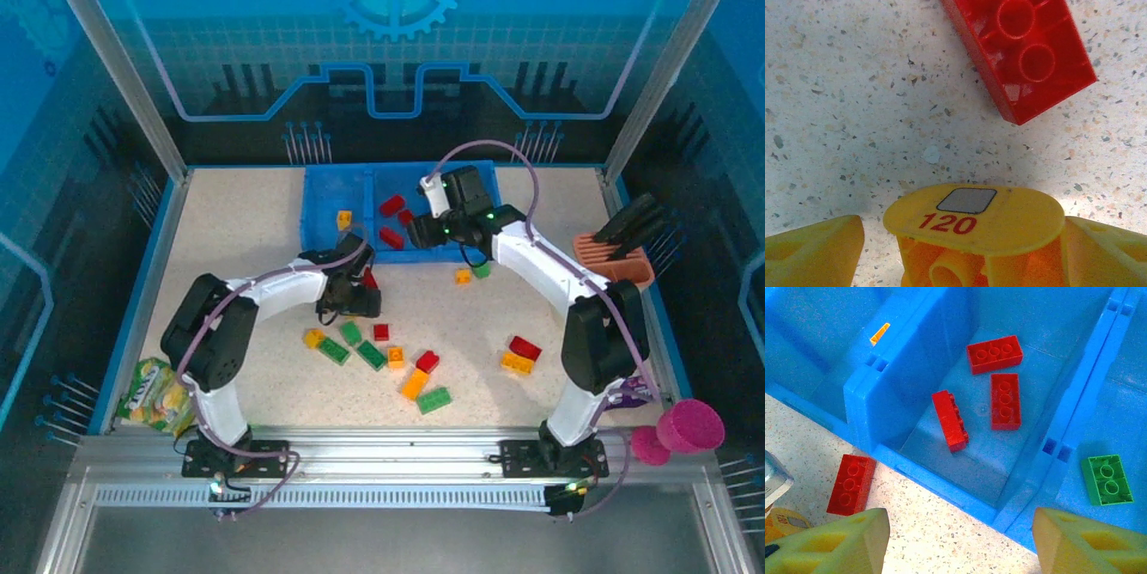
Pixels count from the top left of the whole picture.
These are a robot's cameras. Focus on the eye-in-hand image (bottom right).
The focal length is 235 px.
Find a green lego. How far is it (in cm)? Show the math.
Position in the image: (1106, 478)
Edges: (1100, 455), (1112, 504)
Size in pixels = √((1112 − 1100)² + (504 − 455)²) = 50 px
True size ≈ 4.9 cm
Distance from the camera = focal length × true size ÷ size in pixels = 235 × 4.9 ÷ 50 = 23.0 cm
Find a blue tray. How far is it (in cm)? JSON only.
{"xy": [945, 485], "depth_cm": 21.1}
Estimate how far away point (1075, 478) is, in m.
0.254
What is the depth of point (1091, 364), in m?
0.175
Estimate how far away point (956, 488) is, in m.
0.209
